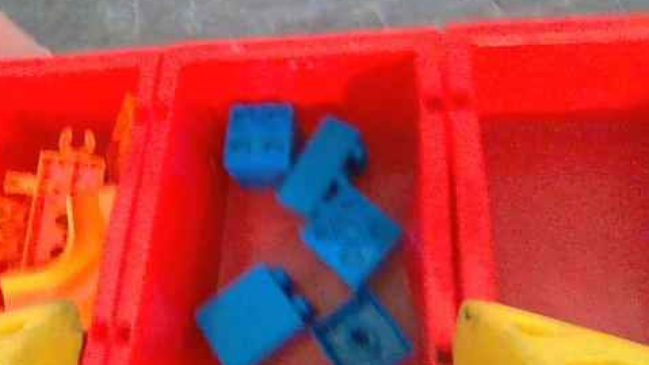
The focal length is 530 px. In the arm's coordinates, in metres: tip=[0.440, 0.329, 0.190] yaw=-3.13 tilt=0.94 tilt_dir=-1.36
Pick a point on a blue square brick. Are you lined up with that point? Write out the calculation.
Blue square brick: pixel (259, 151)
Going straight down, the gripper lands at: (363, 362)
Offset right in the image: about -0.038 m
Offset up in the image: about 0.090 m
Image right, in the arm's axes = (cos(yaw), sin(yaw)) = (cos(-3.13), sin(-3.13)) = (-1.000, -0.012)
Image up, in the arm's axes = (-sin(yaw), cos(yaw)) = (0.012, -1.000)
Move = offset right * image right + offset up * image up = -0.038 * (-1.000, -0.012) + 0.090 * (0.012, -1.000) = (0.039, -0.090) m
Goal = tip + move = (0.440, 0.329) + (0.039, -0.090) = (0.479, 0.239) m
Length of the move = sqrt(0.039^2 + (-0.090)^2) = 0.098 m
Lined up (within 0.02 m)? 0.098 >= 0.02, so no
